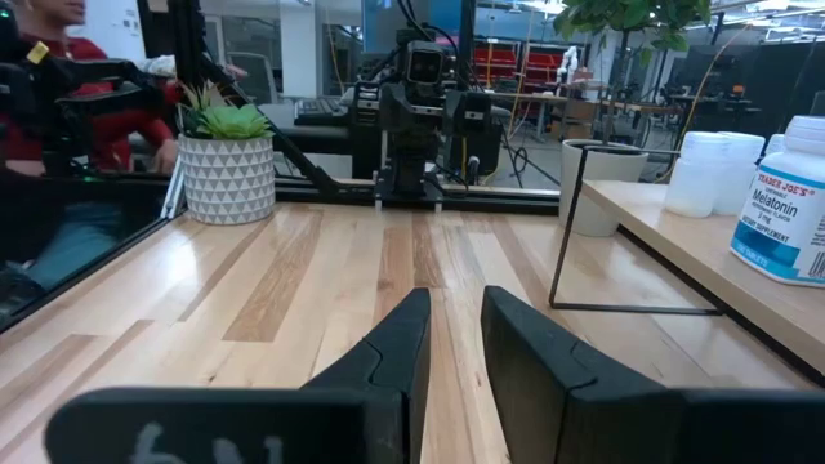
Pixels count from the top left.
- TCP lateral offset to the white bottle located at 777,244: right: 8 inches
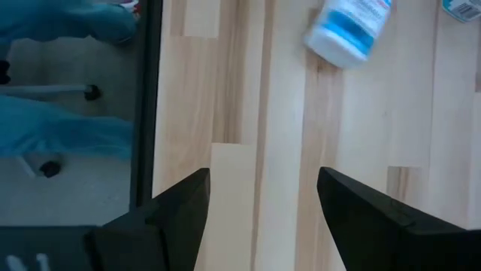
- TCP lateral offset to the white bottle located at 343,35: right: 3 inches
